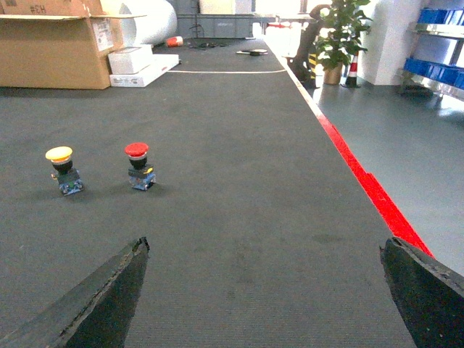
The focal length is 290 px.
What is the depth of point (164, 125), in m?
0.81
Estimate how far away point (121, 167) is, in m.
0.59
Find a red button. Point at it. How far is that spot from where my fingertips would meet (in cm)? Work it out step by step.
Where the fingertips would meet: at (262, 246), depth ≈ 10.1 cm
Red button: at (138, 148), depth ≈ 48.7 cm
Forward = object depth - fingertip depth = 48.7 - 10.1 = 38.6 cm
Right of the fingertips ≈ -17.4 cm
Down from the fingertips ≈ -7.7 cm
Total distance = √(forward² + right² + down²) = √(38.6² + (-17.4)² + (-7.7)²) = 43.0 cm
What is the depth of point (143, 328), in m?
0.30
